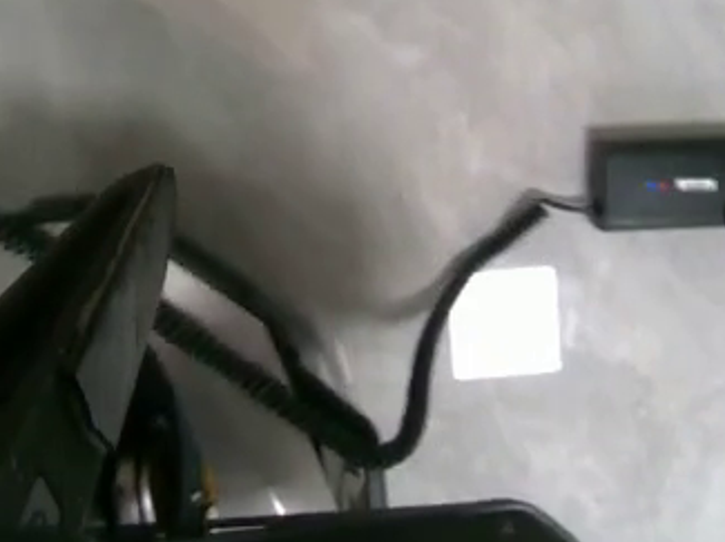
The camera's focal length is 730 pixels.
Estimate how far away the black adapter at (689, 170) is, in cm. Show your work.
Actual span ≈ 11.3 cm
Edge pixels: (687, 126), (692, 226)
Span in the image = √((692 − 687)² + (226 − 126)²) = 100 px
Depth = focal length × actual span ÷ span in the image = 730 × 11.3 ÷ 100 = 82.5 cm
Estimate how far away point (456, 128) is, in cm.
79.9
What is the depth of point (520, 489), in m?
0.865
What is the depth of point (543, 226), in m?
0.819
